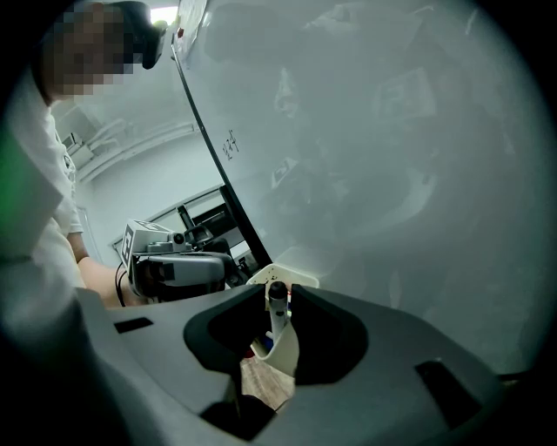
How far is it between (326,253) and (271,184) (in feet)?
0.284

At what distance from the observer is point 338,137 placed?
0.063m

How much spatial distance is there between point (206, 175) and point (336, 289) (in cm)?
245.1

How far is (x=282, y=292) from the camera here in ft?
0.341

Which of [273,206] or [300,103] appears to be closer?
[300,103]

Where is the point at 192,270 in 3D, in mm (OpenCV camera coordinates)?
(-91, 53, 121)

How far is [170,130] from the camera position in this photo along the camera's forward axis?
1424 millimetres

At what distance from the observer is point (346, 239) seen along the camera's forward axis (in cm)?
9.3

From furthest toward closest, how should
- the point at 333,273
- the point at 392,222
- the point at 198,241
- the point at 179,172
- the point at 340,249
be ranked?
the point at 179,172, the point at 198,241, the point at 333,273, the point at 340,249, the point at 392,222

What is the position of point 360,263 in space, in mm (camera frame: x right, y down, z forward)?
(66, 34, 92)

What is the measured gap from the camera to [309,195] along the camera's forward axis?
0.335 feet

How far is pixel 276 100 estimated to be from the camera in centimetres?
7.7

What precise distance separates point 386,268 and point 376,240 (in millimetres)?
25

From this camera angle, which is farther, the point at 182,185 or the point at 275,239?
the point at 182,185

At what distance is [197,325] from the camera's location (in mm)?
41

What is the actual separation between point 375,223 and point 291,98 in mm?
98

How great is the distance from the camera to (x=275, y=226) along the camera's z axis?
0.546ft

